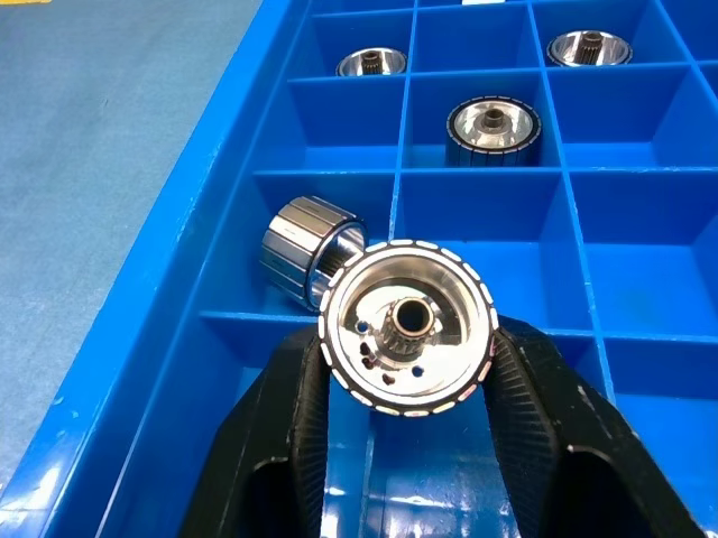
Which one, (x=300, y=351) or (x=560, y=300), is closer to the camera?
(x=300, y=351)

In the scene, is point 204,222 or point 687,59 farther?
point 687,59

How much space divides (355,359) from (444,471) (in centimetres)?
5.0

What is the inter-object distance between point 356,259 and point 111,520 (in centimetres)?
7.3

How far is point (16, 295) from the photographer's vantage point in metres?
0.191

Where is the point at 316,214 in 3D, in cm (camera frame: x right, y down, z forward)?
(-1.2, -1.9, 13.8)

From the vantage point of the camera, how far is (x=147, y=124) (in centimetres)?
25.2

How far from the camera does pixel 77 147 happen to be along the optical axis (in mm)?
250

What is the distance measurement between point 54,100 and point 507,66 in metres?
0.282

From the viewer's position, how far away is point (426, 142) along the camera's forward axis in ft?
0.639

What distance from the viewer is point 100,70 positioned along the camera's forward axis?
300mm

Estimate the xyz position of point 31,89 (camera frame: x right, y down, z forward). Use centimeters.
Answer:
(-22.3, -12.9, 29.8)

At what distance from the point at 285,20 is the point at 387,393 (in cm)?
16.1

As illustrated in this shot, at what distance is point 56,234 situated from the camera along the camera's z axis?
0.688ft

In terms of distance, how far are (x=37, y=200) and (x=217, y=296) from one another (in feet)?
0.549

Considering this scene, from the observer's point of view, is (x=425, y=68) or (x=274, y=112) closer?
(x=274, y=112)

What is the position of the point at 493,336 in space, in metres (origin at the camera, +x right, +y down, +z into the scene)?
(0.029, 0.013, 0.093)

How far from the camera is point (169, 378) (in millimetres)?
105

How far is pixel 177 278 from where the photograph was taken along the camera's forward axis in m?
0.112

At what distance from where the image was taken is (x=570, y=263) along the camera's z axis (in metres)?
0.123

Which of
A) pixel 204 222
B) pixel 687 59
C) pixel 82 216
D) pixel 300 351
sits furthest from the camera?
pixel 82 216

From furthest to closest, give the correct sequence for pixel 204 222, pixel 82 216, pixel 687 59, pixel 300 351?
pixel 82 216 > pixel 687 59 > pixel 204 222 > pixel 300 351

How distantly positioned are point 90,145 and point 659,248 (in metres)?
0.285
